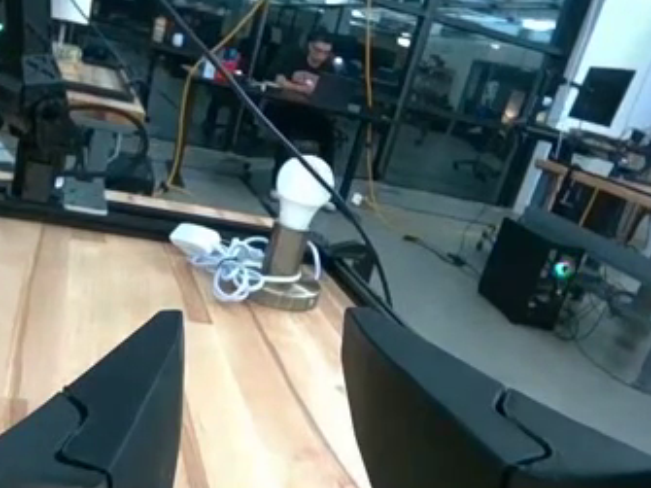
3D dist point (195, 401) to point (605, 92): 387 centimeters
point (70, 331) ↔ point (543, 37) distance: 517 centimeters
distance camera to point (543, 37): 506 centimeters
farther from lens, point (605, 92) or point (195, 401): point (605, 92)
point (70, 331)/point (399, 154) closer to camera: point (70, 331)
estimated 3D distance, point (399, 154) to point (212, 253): 446 centimeters
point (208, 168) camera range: 448 centimeters
